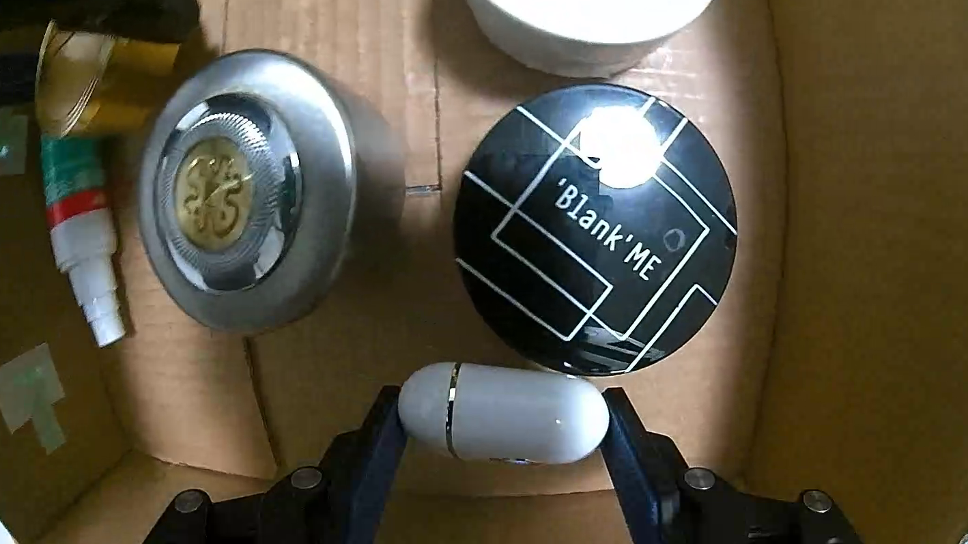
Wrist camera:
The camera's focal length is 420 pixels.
Input: which one's actually smaller, the white oval case at pixel (500, 420) or the black round compact?
Output: The white oval case
Input: Picture-wise, does getting the white oval case at pixel (500, 420) to the silver round tin at pixel (245, 189) require moving it down or up?
Output: Up
Input: Measured against the silver round tin at pixel (245, 189), does the white oval case at pixel (500, 420) sit left or right in the frame?
Output: Right
Input: So in this shot, is the black round compact right or left of the silver round tin at pixel (245, 189)?
Output: Right
Input: The black round compact is the goal: which vertical direction on screen gets the white oval case at pixel (500, 420) there?
Output: Up
